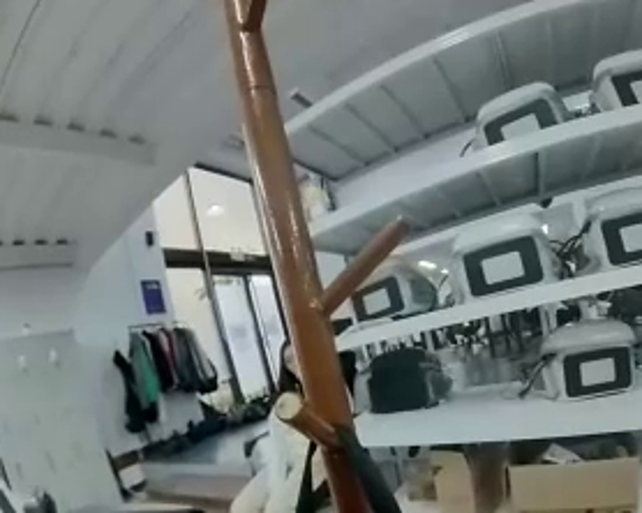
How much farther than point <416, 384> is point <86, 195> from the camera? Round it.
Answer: Behind point <416, 384>, at a greater camera distance, sits point <86, 195>, by 5 ft.
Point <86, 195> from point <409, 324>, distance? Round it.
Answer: The straight-line distance between point <86, 195> and point <409, 324> is 10 ft.
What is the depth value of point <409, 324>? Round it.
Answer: The image puts point <409, 324> at a depth of 3 ft.
